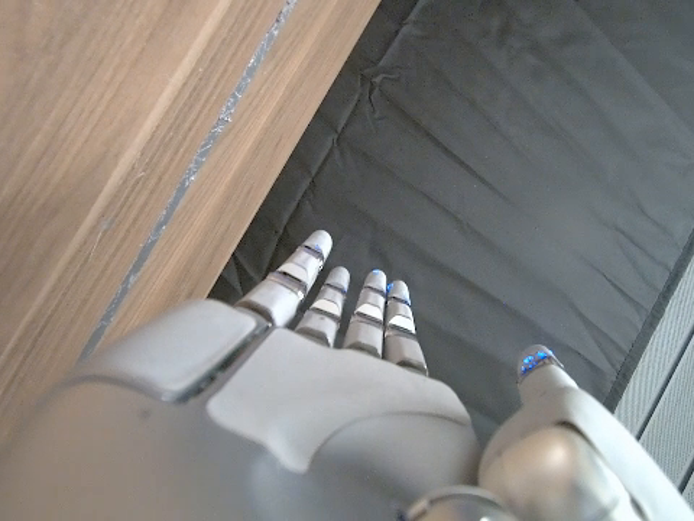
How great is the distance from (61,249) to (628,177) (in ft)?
2.939

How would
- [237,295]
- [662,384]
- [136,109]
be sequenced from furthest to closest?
[662,384]
[237,295]
[136,109]

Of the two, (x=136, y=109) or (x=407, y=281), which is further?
(x=407, y=281)

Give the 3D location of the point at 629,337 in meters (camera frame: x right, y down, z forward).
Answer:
(0.634, 0.160, 0.645)

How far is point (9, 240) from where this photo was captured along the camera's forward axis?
0.201 m

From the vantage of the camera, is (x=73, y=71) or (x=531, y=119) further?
(x=531, y=119)

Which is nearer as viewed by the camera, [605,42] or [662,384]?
[605,42]

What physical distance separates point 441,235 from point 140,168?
1.587 feet

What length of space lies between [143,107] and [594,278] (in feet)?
2.593

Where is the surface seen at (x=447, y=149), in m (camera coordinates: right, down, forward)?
(0.195, -0.195, 0.605)

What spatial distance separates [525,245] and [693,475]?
119.6 cm

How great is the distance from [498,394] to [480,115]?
1.701 feet

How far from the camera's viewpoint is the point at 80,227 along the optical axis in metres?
0.241

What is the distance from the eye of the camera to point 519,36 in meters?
0.603

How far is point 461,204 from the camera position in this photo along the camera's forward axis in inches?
24.08

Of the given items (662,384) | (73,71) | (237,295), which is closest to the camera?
(73,71)

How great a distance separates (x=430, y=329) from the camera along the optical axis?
61.4 cm

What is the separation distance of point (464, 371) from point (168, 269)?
53.0 centimetres

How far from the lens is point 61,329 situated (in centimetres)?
27.9

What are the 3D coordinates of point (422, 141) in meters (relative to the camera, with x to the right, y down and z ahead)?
(0.146, -0.207, 0.602)

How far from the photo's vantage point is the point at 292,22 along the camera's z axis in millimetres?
352

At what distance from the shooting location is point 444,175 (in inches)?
23.90

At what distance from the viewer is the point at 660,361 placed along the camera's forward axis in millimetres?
1022
